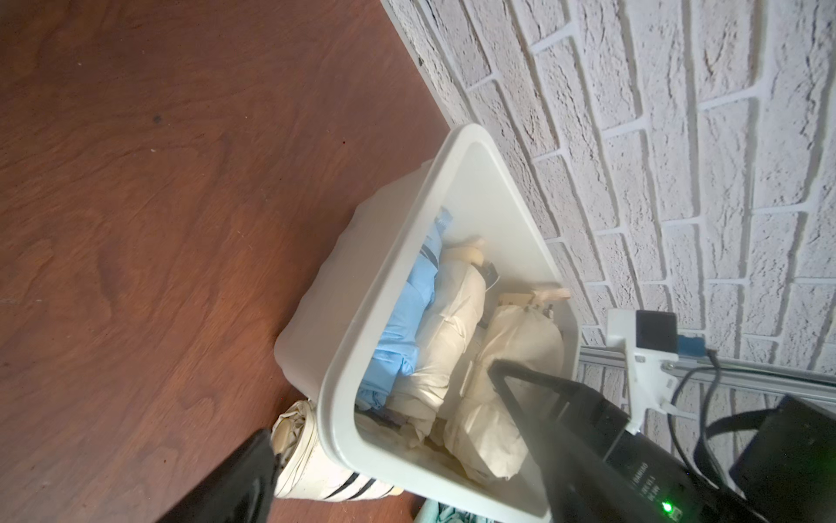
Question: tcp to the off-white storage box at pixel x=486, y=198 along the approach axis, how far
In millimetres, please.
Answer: 190 mm.

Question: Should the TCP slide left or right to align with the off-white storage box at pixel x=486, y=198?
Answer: Right.

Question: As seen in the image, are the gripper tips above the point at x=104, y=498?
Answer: Yes.

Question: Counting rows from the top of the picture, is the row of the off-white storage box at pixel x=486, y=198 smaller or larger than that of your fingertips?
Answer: Smaller.

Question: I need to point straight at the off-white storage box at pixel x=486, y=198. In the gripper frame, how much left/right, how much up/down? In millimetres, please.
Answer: Right 64 mm; up 25 mm.

